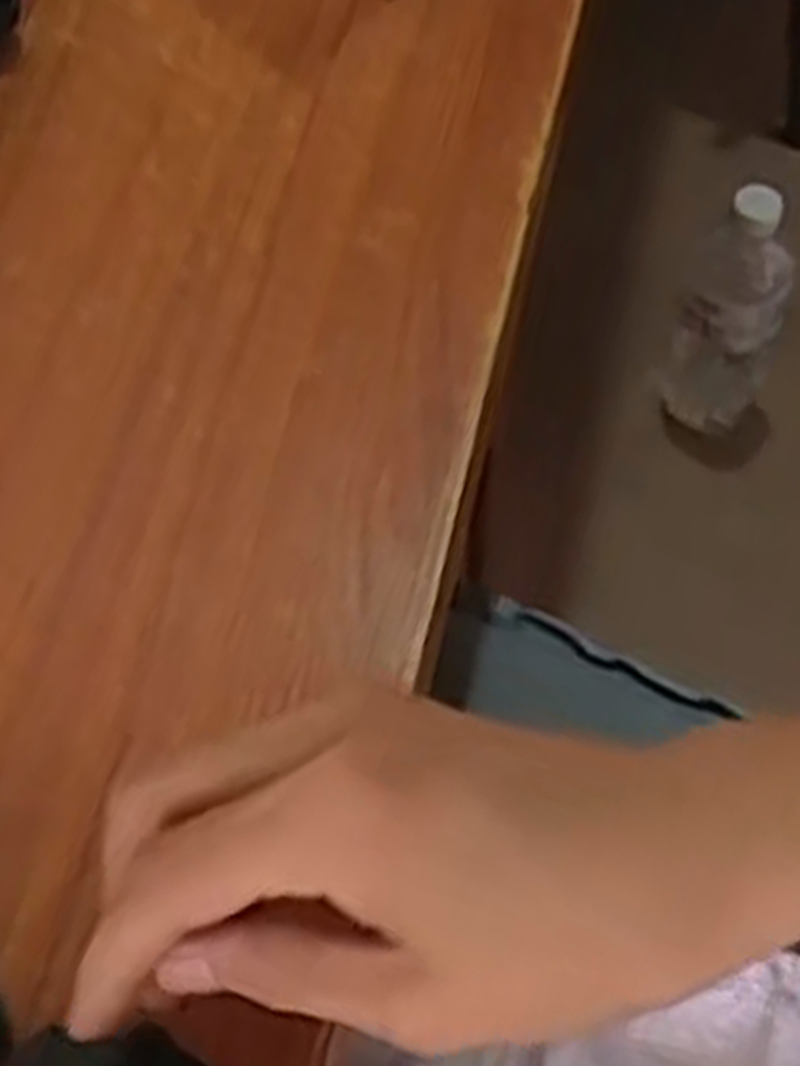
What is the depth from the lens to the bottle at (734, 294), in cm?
105.1
